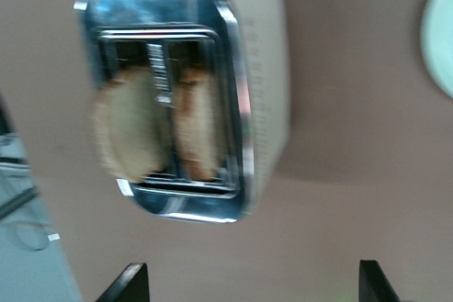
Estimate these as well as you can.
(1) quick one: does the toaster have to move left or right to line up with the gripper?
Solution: right
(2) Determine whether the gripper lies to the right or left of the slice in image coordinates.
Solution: right
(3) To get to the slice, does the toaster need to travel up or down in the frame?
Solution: down
